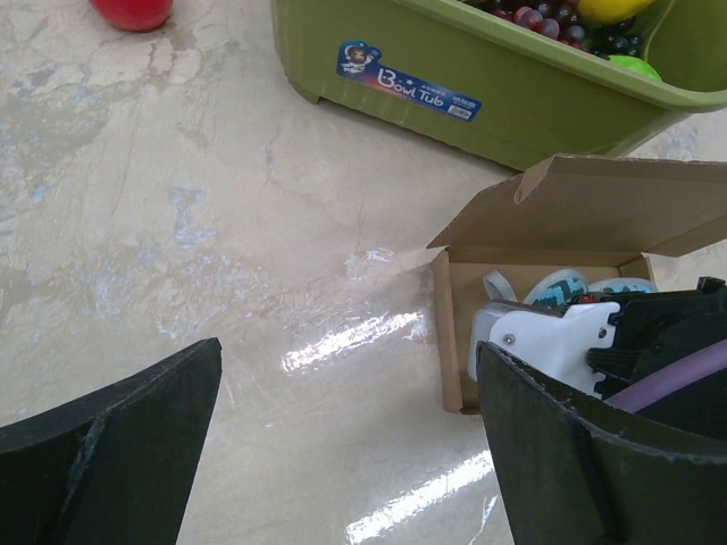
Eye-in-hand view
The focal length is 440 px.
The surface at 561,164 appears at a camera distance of 0.231 meters.
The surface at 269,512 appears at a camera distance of 0.318 meters.
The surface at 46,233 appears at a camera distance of 0.346 meters.
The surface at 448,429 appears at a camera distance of 0.360 meters.
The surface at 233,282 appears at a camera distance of 0.363 meters.
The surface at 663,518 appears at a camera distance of 0.057 meters.
